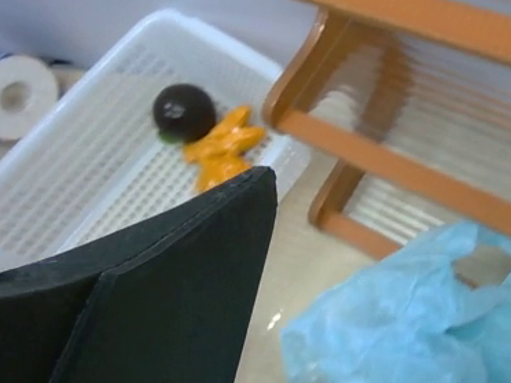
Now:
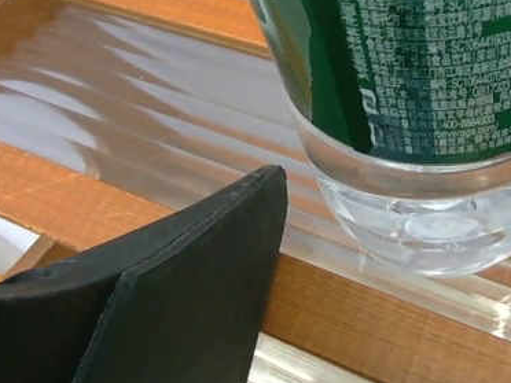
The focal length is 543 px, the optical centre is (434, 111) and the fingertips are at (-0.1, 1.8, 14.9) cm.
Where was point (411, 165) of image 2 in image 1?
out of view
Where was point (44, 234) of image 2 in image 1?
[349, 13]
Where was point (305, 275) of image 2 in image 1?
[505, 20]
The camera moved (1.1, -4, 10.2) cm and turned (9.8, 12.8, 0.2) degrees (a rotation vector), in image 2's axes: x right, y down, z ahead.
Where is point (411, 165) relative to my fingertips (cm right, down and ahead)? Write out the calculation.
In image 1: out of view, so can't triangulate
Depth ≈ 9.6 cm
Right of the camera = (x - centre x) · depth / focal length = (411 - 434) · 9.6 / 543 = -0.4 cm
Down from the camera = (y - centre y) · depth / focal length = (165 - 111) · 9.6 / 543 = 1.0 cm
Offset = (right, down, depth) - fingertips = (-0.4, 1.0, 9.6) - (-0.1, 1.8, 14.9) = (-0.3, -0.8, -5.3) cm
If I closed now, would that point be between the fingertips? no
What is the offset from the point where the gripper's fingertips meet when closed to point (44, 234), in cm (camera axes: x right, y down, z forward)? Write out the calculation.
In image 1: (349, 13)
Lens distortion: small
With the camera's turn undone = (349, 13) rotated by (-9.8, -12.8, -0.2) degrees = (220, 105)
Shift in x = 220 - 44 = 176 px
Pixels from centre = 220 - 434 = -214 px
Depth = (focal length · move right - pixels from centre · move ahead) / shift = (543 · 1.1 - (-214) · 10.2) / 176 = (597.3 - (-2182.8)) / 176 = 2780.1 / 176 = 15.8 cm
Right of the camera ≈ -11.5 cm
Down from the camera ≈ 3.6 cm
Offset = (right, down, depth) - fingertips = (-11.5, 3.6, 15.8) - (-0.1, 1.8, 14.9) = (-11.4, 1.8, 0.9) cm
If I closed now, would that point be between the fingertips? no
